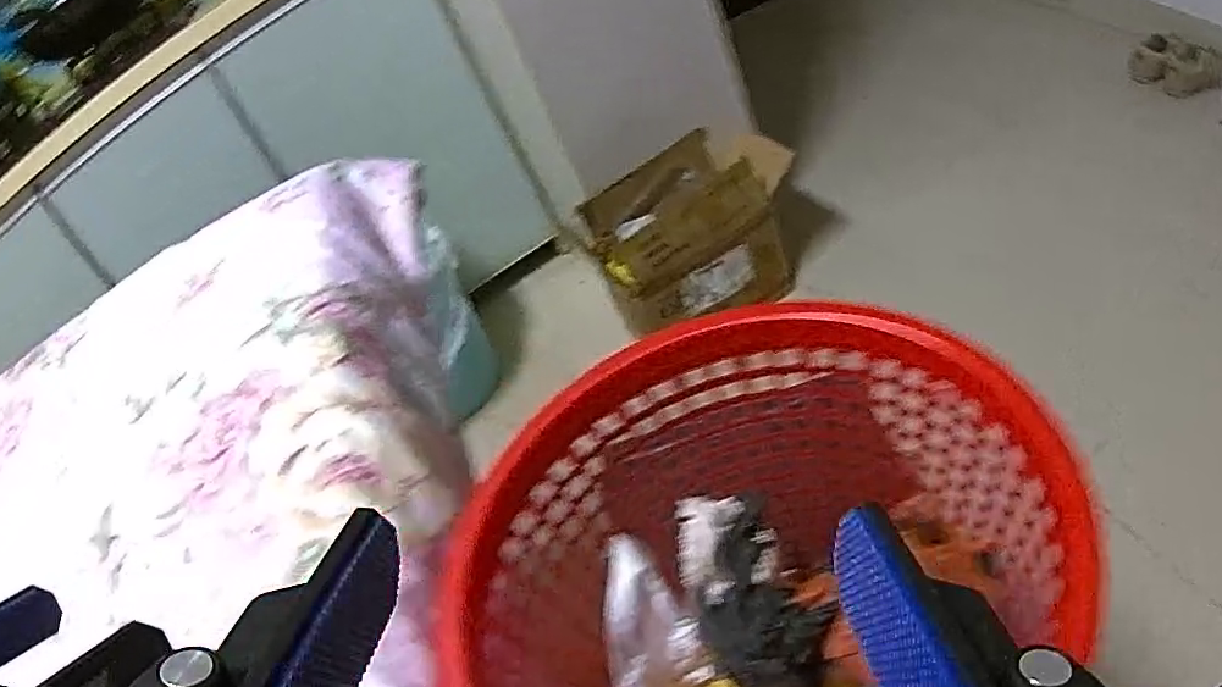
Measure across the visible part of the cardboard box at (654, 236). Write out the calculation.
Physical size ≈ 28.6 cm
Edge pixels: (590, 254), (772, 204)
Apparent size = √((772 - 590)² + (254 - 204)²) = 189 px
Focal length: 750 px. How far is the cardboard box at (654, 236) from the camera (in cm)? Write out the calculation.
Depth = focal length × physical size / apparent size = 750 × 28.6 / 189 = 113.5 cm
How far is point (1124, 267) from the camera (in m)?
0.994
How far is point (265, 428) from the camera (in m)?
0.302
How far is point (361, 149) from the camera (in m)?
1.202
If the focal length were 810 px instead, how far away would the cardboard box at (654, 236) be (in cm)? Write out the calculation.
Depth = focal length × physical size / apparent size = 810 × 28.6 / 189 = 122.6 cm
